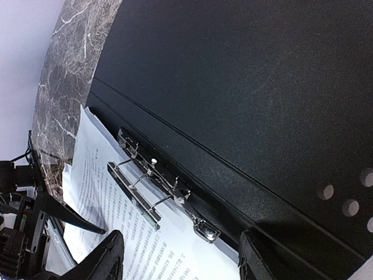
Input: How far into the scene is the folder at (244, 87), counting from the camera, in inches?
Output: Close to 4.0 in.
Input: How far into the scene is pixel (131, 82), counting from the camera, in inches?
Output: Close to 6.9 in.
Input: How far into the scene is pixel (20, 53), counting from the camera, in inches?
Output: Close to 17.4 in.
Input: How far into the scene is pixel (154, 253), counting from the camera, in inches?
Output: Close to 5.7 in.
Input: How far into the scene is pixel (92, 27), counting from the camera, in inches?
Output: Close to 10.2 in.
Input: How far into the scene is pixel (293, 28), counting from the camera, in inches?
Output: Close to 3.2 in.
